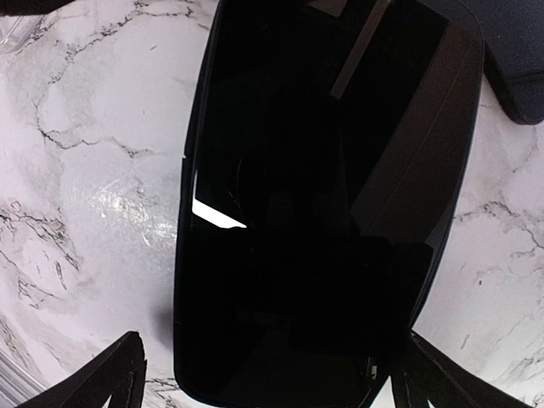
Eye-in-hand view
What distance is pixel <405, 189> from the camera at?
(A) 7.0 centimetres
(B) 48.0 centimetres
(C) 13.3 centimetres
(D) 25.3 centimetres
(A)
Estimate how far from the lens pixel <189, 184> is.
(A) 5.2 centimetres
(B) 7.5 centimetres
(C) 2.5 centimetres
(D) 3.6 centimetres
(B)
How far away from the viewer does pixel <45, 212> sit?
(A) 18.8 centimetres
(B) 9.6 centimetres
(B)
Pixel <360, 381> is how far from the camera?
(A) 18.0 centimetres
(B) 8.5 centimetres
(B)
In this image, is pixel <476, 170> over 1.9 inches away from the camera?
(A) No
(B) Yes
(B)
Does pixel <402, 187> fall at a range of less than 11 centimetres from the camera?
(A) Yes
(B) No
(A)
